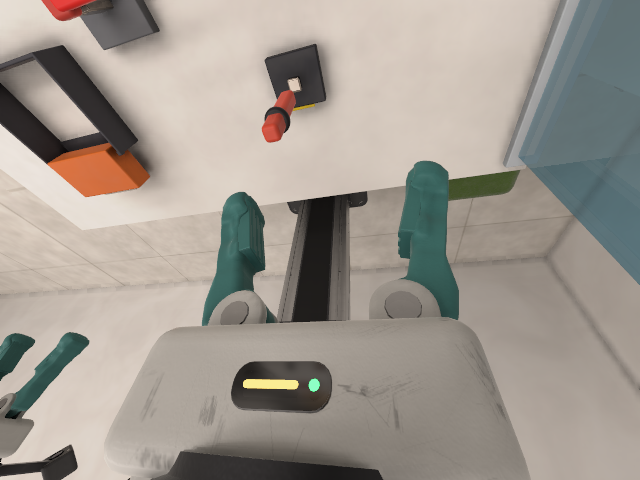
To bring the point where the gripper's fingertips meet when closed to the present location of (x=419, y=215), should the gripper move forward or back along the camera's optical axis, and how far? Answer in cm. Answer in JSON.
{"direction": "back", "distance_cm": 3.5}

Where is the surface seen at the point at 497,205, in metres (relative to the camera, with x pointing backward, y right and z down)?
(-1.429, 1.058, -0.206)

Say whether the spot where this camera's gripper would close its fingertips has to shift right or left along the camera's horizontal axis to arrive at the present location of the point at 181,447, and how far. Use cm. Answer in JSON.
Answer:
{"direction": "left", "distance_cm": 2.8}

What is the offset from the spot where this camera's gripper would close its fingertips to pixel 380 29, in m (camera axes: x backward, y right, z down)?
(-0.200, 0.077, -0.259)

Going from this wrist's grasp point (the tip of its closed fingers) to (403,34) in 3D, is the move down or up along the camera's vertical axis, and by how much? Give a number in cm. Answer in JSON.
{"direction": "up", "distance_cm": 25.4}

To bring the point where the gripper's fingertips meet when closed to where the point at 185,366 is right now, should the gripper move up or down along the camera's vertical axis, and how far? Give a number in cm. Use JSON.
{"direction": "down", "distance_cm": 4.9}

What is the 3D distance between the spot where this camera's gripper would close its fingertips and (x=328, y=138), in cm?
35.4

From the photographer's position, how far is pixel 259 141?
1.476 feet

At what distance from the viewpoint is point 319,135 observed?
0.43 meters

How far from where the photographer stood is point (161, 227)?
1.81m

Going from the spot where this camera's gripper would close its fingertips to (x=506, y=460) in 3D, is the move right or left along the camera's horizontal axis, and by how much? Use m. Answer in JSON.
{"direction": "right", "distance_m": 0.020}

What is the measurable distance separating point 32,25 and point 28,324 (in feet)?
11.69

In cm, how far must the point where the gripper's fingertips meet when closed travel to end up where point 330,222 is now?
87.1

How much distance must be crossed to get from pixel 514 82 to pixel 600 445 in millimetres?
1681

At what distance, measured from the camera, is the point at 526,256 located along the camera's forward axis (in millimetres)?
1738

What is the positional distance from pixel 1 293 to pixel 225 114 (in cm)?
459.6

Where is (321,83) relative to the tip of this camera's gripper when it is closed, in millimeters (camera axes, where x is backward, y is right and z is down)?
(-236, -2, -210)

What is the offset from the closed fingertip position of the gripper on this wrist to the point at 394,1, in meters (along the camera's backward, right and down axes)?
(-0.180, 0.089, -0.276)

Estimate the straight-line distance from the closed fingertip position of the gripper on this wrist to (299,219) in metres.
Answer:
0.94

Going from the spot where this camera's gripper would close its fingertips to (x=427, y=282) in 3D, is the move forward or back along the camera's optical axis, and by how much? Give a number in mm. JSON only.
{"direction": "back", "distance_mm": 52}
